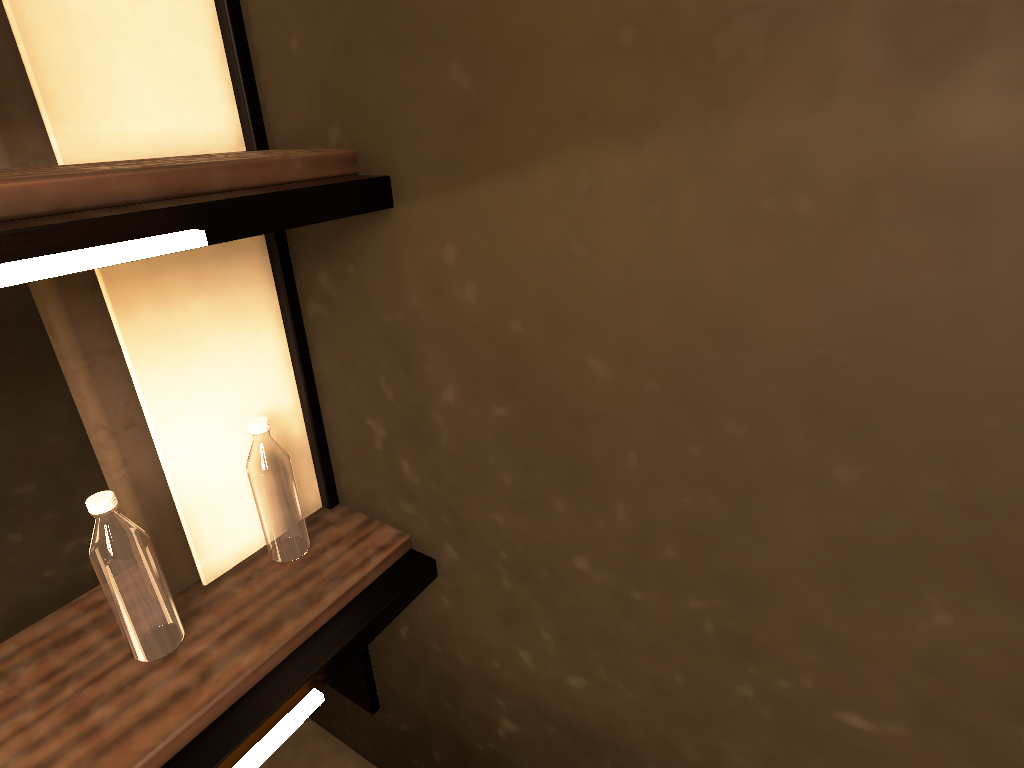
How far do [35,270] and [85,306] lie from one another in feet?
1.241

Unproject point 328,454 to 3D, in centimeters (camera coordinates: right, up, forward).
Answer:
(-37.3, -14.3, 117.8)

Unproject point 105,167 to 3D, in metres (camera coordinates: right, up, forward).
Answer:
(-0.453, 0.241, 0.645)

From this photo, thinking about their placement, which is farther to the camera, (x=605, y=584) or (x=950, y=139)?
(x=605, y=584)

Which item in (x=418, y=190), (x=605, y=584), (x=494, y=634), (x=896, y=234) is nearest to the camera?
(x=896, y=234)

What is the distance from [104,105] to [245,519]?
691mm

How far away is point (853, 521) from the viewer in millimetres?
649

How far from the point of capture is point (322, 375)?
109.2 cm

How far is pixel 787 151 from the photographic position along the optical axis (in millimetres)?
550

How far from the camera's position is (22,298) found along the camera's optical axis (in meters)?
1.132

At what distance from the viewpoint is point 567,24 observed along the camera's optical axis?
24.22 inches

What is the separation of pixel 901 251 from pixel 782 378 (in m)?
0.166

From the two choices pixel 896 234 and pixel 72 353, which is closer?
pixel 896 234

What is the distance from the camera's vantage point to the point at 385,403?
3.350 ft

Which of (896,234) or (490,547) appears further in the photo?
(490,547)

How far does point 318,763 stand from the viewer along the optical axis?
1.682 meters

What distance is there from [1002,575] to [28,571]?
1.671m

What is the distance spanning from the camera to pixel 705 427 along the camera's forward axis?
2.310ft

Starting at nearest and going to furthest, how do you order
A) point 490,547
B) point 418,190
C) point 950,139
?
point 950,139 < point 418,190 < point 490,547

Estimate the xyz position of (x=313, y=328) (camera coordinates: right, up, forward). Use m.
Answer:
(-0.361, 0.101, 1.052)

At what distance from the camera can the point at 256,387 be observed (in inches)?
40.72

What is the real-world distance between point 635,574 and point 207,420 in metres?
0.734

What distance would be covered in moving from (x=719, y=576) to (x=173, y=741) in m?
0.764
